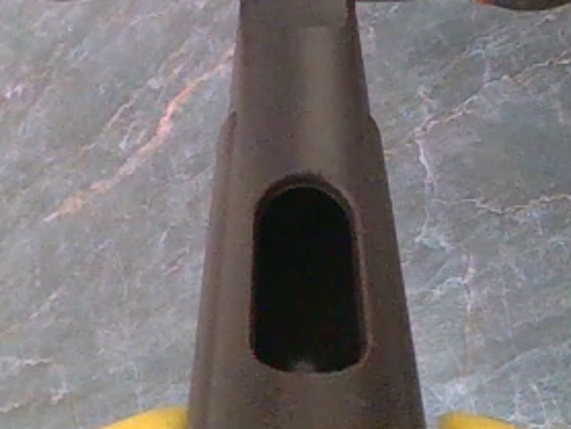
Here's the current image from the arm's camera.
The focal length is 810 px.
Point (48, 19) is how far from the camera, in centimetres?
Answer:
The depth is 52.9 cm.
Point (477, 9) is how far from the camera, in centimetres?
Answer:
The depth is 29.9 cm.
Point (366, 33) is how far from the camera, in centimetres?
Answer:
The depth is 33.3 cm.
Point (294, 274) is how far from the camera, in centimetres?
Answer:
The depth is 9.0 cm.
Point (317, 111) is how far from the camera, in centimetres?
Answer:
The depth is 10.5 cm.
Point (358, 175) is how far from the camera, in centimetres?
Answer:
The depth is 9.8 cm.
